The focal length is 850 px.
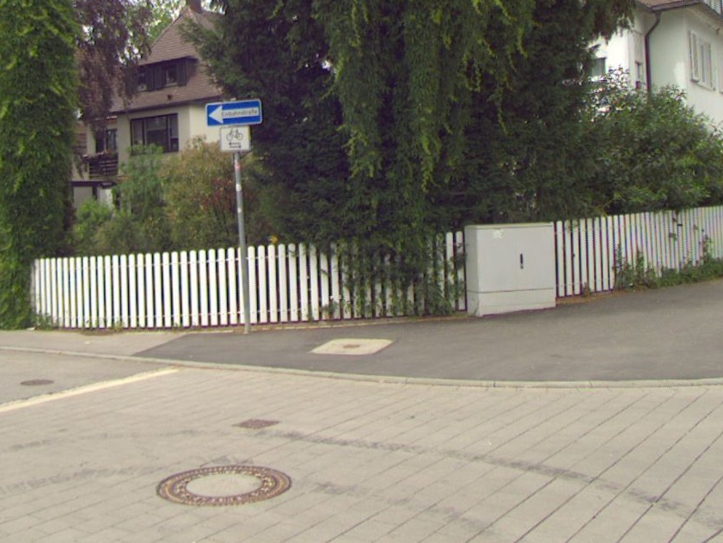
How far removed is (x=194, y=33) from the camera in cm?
1105

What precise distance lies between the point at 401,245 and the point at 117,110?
27889 millimetres

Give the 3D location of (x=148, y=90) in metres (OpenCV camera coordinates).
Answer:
(-9.97, -8.11, 38.60)

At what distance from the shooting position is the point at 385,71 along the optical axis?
10589 millimetres

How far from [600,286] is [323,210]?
13.6 feet

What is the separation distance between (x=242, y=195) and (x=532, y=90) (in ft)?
24.0

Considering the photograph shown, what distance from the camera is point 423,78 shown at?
1025cm

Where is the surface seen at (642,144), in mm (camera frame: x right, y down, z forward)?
(4498, -2019, 14597)

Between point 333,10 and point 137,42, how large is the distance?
74.1 ft

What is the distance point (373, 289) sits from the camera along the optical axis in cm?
1156

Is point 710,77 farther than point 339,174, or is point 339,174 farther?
point 710,77

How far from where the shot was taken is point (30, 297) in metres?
12.9

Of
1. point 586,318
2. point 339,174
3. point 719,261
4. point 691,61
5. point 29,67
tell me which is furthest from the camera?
point 691,61

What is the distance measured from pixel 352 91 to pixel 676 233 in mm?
6334

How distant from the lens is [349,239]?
1145 cm

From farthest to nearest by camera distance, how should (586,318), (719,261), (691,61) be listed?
(691,61) > (719,261) > (586,318)

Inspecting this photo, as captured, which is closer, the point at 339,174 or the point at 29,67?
the point at 339,174

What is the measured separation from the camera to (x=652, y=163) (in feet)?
45.3

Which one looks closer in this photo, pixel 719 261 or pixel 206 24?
pixel 206 24

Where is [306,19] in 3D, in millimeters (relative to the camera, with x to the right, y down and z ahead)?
(-663, -2971, 10291)

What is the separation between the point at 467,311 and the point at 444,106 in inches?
102

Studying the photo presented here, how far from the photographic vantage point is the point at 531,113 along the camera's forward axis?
11.9 meters

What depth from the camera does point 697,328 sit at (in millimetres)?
9874
